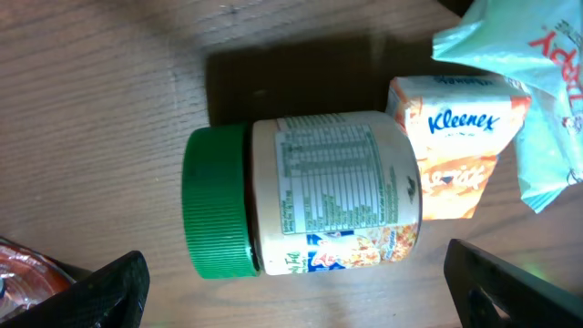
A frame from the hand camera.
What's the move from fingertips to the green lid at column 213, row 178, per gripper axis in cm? Left: 2.6 cm, up: 2.3 cm, forward: 2.0 cm.
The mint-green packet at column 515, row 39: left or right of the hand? Right.
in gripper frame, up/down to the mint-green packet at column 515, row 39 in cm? Up: 6.8 cm.
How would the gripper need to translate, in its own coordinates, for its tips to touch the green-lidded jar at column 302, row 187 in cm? Right: 0.5 cm, up: 2.2 cm, forward: 1.6 cm.
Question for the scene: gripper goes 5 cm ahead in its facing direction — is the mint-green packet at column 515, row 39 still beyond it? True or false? False.
